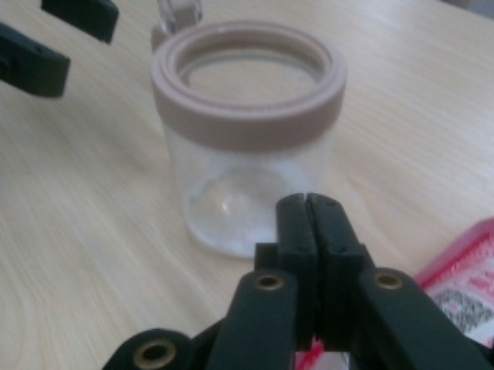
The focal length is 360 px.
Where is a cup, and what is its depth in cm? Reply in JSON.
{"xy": [250, 78], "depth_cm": 30.4}
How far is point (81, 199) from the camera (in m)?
0.21
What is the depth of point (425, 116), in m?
0.28
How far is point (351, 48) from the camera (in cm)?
34.9
